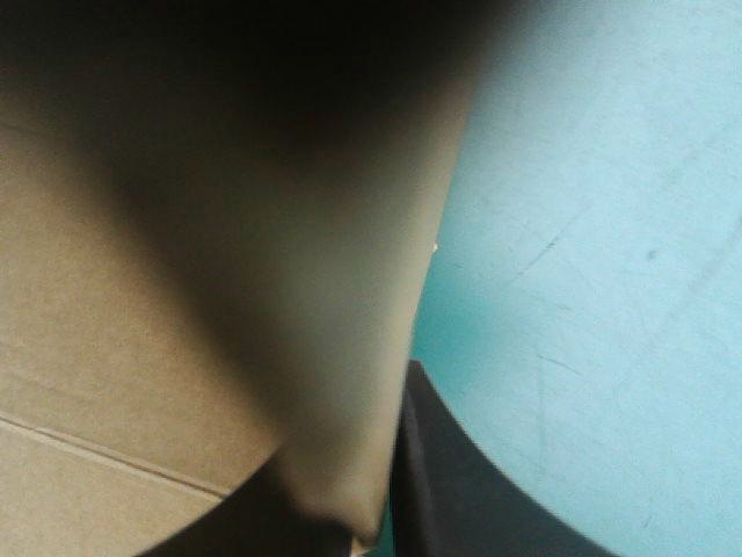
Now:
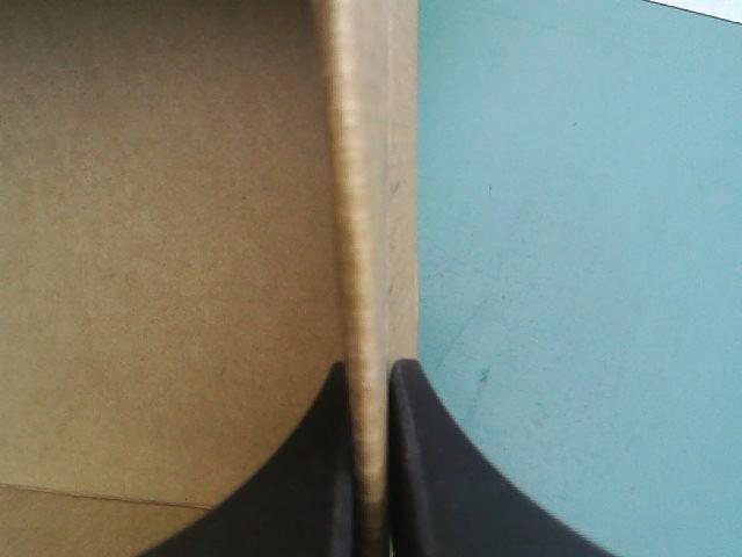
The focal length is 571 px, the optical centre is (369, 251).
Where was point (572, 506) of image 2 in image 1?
out of view
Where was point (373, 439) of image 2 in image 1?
moved
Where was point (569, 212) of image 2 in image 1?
out of view
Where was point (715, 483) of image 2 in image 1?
out of view
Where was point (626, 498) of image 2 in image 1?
out of view
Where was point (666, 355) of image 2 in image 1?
out of view
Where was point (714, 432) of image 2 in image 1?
out of view
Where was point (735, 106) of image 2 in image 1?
out of view
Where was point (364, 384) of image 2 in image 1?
moved
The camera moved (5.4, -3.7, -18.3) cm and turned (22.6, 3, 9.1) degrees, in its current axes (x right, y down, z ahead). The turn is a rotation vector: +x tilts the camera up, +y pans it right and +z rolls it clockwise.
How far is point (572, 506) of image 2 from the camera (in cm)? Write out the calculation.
Same point in image 1: out of view, so can't triangulate
Estimated depth ≈ 36.7 cm
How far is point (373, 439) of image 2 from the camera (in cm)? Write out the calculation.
Same point in image 1: it moved, so can't triangulate
Estimated depth ≈ 9.3 cm
